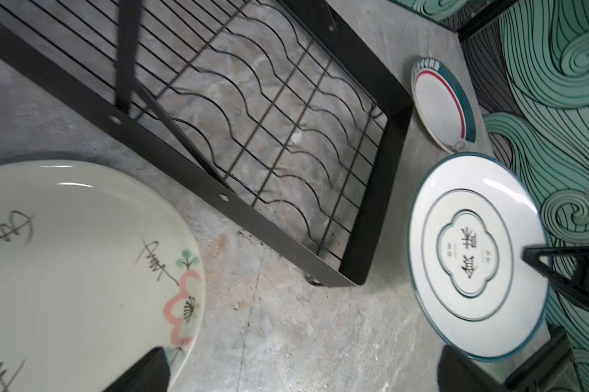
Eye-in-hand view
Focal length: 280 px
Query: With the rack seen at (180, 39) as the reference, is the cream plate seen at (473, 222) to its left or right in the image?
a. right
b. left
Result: a
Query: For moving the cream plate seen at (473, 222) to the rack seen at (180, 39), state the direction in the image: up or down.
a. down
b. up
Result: b
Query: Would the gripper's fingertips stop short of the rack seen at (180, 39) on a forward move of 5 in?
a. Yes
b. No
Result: a
